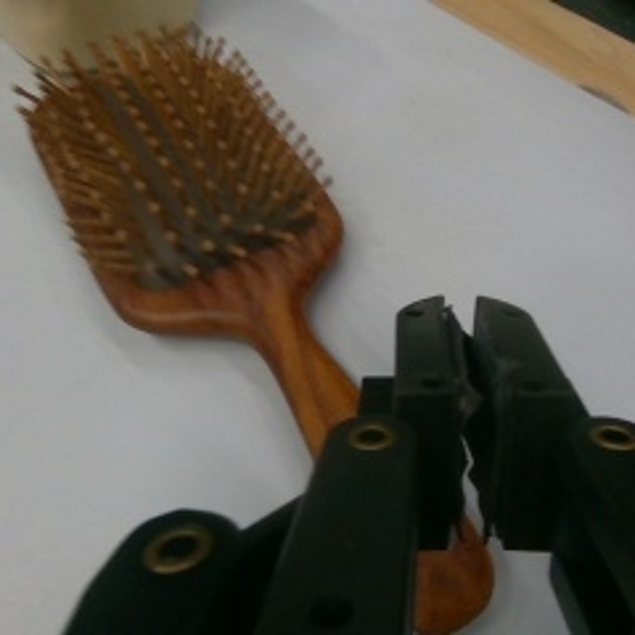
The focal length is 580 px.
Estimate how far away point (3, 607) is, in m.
0.14
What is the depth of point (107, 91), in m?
0.20
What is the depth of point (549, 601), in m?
0.15
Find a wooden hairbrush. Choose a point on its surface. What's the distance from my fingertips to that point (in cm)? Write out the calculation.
Where the fingertips would meet: pixel (446, 361), depth ≈ 11.2 cm
Wooden hairbrush: pixel (181, 165), depth ≈ 18.7 cm
Forward = object depth - fingertip depth = 18.7 - 11.2 = 7.5 cm
Right of the fingertips ≈ -8.1 cm
Down from the fingertips ≈ -5.9 cm
Total distance = sqrt(forward^2 + right^2 + down^2) = sqrt(7.5^2 + (-8.1)^2 + (-5.9)^2) = 12.5 cm
